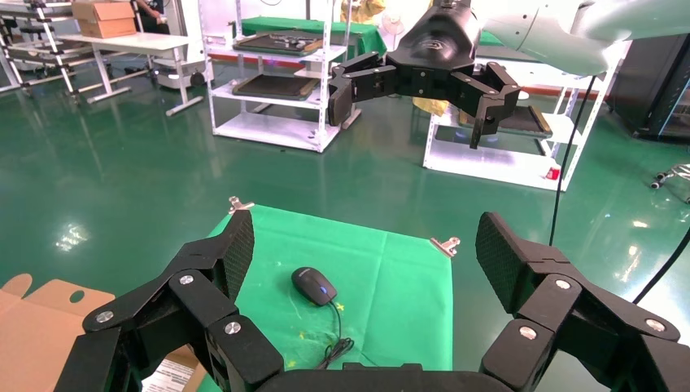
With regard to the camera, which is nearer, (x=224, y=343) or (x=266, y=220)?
(x=224, y=343)

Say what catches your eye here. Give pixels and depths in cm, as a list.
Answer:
- whole mouse (314, 285): 69.0 cm

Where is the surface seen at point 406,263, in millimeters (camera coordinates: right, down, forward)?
(139, 143, 803)

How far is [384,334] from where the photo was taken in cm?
64.6

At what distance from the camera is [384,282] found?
2.455 feet

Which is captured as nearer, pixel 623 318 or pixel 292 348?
pixel 623 318

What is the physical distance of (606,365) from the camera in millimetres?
98

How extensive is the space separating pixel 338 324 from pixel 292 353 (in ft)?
0.33

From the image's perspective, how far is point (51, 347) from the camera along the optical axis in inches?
22.59

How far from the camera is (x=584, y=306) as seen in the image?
0.10m

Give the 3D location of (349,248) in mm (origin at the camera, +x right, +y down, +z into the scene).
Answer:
(6, 113, 830)

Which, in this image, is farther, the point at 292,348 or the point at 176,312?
the point at 292,348

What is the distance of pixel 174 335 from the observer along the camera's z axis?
0.10 metres

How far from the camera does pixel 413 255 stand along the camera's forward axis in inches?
32.46

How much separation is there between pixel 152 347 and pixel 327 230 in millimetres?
780

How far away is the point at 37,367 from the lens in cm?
54.9

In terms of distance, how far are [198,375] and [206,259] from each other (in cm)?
54.4
